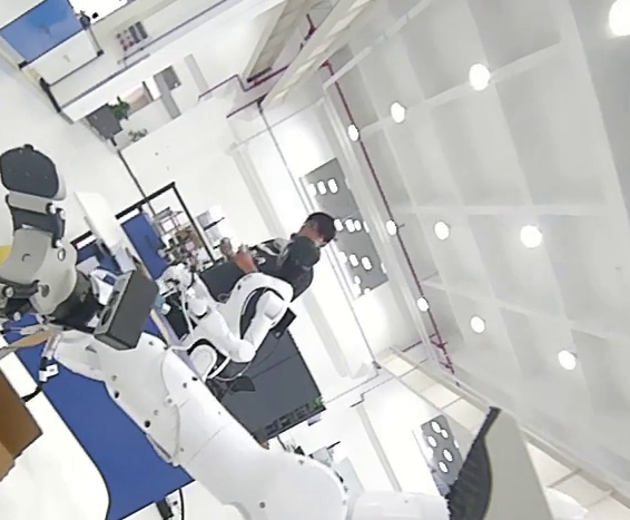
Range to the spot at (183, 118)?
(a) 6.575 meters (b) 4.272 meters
a
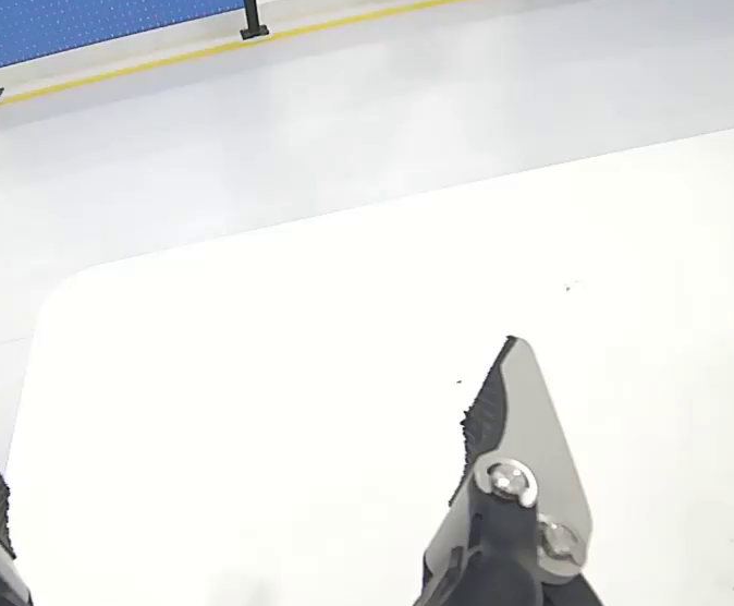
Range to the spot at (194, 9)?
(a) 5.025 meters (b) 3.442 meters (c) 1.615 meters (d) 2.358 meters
d
